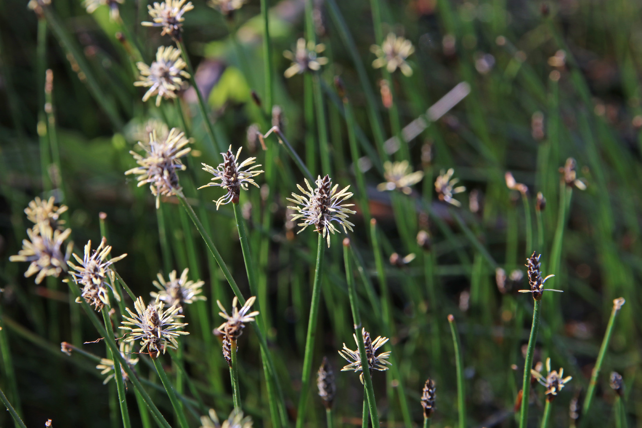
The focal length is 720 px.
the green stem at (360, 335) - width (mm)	2
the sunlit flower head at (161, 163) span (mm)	17
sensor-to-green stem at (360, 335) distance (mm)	164
